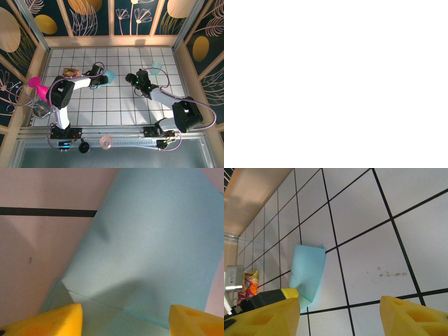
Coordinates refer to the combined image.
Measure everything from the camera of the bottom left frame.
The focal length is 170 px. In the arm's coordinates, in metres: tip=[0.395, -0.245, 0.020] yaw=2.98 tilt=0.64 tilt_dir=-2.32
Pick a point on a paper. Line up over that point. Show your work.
Paper: pixel (159, 244)
Spot straight below the gripper: (118, 307)
Error right in the picture ≈ 0.027 m
Error up in the picture ≈ 0.038 m
Picture right, in the arm's axes = (cos(yaw), sin(yaw)) = (cos(2.98), sin(2.98)) = (-0.987, 0.161)
Picture up, in the arm's axes = (-sin(yaw), cos(yaw)) = (-0.161, -0.987)
Move = error right × picture right + error up × picture up = 0.027 × (-0.987, 0.161) + 0.038 × (-0.161, -0.987) = (-0.033, -0.033) m
Goal = tip + move = (0.395, -0.245) + (-0.033, -0.033) = (0.362, -0.278) m
Distance to move = √((-0.033)² + (-0.033)²) = 0.047 m
Lined up to begin with (within 0.02 m)? 0.047 ≥ 0.02, so no
